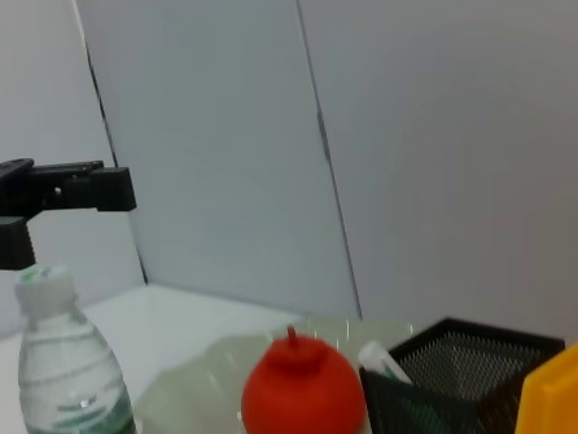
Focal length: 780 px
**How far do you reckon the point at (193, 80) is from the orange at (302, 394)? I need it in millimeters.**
420 mm

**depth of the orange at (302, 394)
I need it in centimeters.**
53 cm

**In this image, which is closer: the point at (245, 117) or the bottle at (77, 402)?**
the bottle at (77, 402)

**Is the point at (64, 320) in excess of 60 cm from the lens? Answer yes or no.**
no

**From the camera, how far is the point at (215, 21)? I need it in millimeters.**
778 mm

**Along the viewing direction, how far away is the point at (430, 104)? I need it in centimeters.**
61 cm

